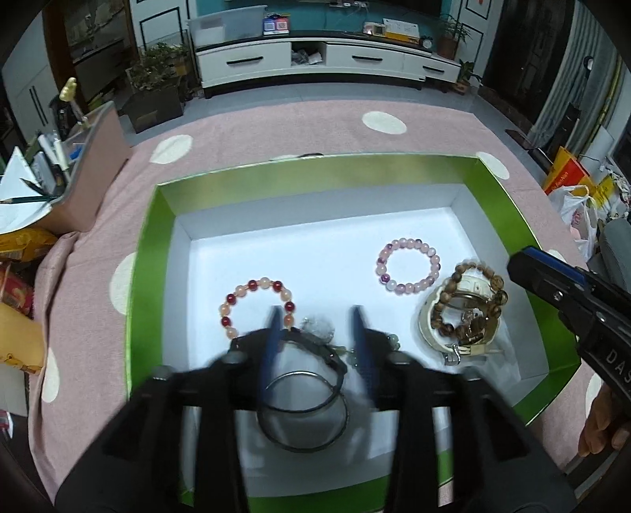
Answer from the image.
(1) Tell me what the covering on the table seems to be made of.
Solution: It seems to be made of soft fabric.
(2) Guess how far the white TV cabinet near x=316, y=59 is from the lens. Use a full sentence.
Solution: From the viewpoint of this photo, the white TV cabinet near x=316, y=59 is 129.1 cm away.
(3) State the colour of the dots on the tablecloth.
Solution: The dots on the tablecloth are white.
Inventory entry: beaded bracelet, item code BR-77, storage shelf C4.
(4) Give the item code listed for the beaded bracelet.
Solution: The item code listed for the beaded bracelet is BR-77.
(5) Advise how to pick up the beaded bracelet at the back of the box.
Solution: Pinch it gently by a few beads and lift slowly, so the string isn't stretched or snapped.
